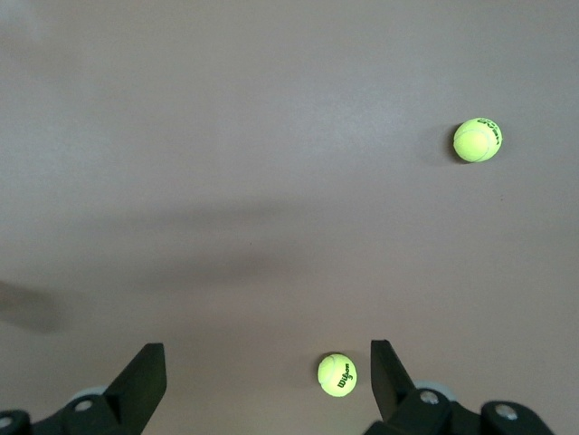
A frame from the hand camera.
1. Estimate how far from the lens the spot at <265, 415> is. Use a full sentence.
The estimated depth of the spot at <265, 415> from the camera is 0.664 m.
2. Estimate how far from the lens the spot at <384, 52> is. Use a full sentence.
The estimated depth of the spot at <384, 52> from the camera is 0.547 m.
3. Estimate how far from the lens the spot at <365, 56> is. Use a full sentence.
The estimated depth of the spot at <365, 56> from the camera is 0.549 m.
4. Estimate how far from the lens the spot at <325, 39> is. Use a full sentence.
The estimated depth of the spot at <325, 39> from the camera is 0.546 m.
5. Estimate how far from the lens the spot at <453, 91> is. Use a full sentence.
The estimated depth of the spot at <453, 91> from the camera is 0.553 m.
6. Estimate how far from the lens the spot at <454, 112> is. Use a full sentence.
The estimated depth of the spot at <454, 112> from the camera is 0.559 m.
